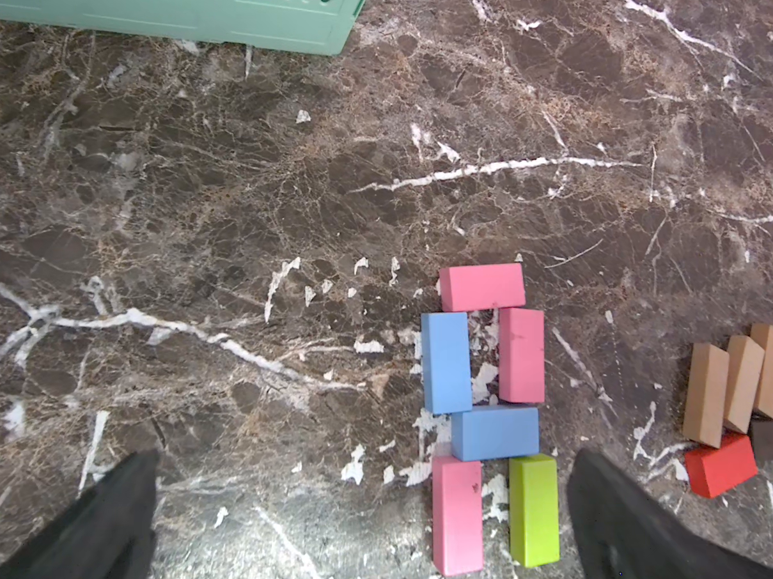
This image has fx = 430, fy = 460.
The yellow-green block seen at (534,471) lies ahead of the gripper tips, along the gripper axis, by 12.8 centimeters.
With the gripper as reference, the red block seen at (718,468) sits to the right.
The red block seen at (718,468) has a depth from the camera of 34.4 centimeters.
The lateral offset of the yellow-green block seen at (534,471) from the gripper fingertips is 11.5 centimeters to the right.
